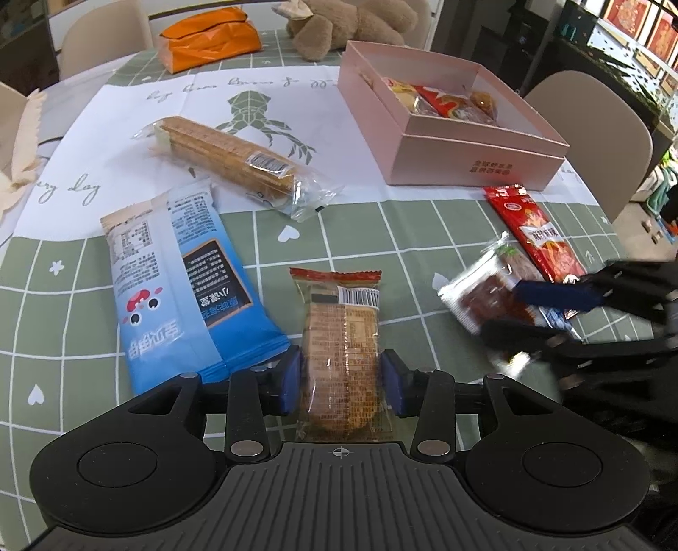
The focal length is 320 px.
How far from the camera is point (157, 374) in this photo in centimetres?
14.1

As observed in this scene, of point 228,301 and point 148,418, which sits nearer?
point 148,418

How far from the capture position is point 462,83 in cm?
35.5

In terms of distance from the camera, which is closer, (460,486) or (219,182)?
(460,486)

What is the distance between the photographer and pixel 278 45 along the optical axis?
0.429 meters

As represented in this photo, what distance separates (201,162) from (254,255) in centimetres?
10.1

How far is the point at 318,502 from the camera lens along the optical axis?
46 millimetres

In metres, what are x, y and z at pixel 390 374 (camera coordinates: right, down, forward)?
(0.019, 0.036, 0.116)

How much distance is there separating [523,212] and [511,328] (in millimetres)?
155

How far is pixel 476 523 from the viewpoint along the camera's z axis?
38 millimetres

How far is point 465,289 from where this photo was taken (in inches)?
7.54

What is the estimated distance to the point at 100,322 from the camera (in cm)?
15.9

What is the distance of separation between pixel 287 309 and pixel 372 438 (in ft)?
0.293

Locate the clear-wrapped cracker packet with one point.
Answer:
(341, 352)

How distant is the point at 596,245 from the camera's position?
0.869 ft

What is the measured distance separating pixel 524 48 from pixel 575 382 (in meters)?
2.382

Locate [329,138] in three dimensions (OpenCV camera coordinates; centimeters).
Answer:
(-0.8, -13.4, 27.9)

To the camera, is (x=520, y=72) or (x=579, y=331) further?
(x=520, y=72)
